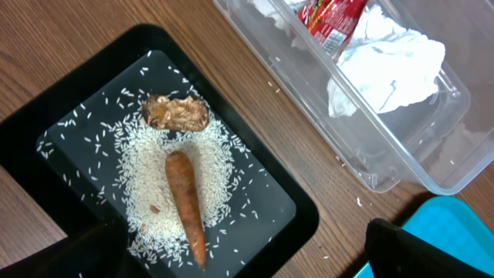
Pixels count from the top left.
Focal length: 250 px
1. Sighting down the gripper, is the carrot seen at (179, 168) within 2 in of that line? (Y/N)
N.
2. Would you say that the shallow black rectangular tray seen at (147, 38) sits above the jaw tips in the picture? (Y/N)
Y.
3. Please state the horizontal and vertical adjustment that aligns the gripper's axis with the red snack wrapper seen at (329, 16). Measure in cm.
9.2 cm to the right, 7.4 cm up.
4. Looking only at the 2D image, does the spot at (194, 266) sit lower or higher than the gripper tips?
Lower.
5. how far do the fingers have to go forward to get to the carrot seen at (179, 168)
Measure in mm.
Approximately 134 mm.
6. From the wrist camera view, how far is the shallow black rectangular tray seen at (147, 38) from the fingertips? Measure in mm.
Approximately 237 mm.
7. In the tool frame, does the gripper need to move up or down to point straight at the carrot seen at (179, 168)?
Down.
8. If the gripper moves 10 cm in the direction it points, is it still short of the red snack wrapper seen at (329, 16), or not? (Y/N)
Y.
